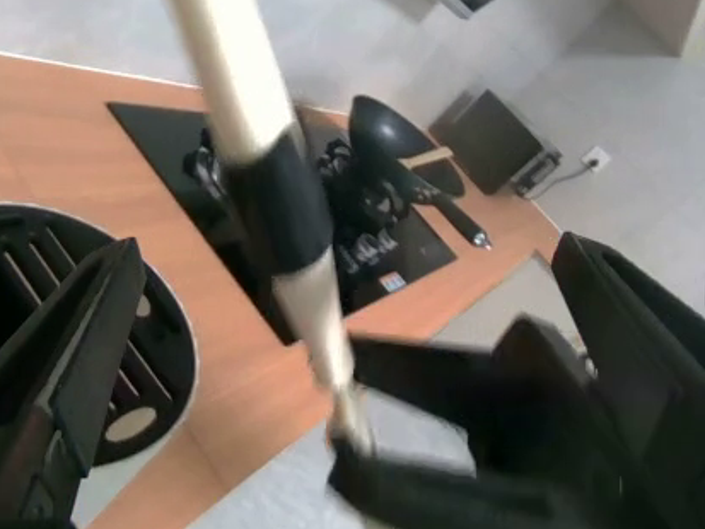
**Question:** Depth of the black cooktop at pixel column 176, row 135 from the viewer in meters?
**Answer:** 0.819

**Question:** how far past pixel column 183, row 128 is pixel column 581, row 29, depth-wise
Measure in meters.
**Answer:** 1.135

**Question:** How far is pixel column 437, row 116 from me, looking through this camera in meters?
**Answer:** 1.790

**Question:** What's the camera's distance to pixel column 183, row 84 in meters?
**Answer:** 0.960

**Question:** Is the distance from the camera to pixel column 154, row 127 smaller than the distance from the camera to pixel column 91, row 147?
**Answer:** no

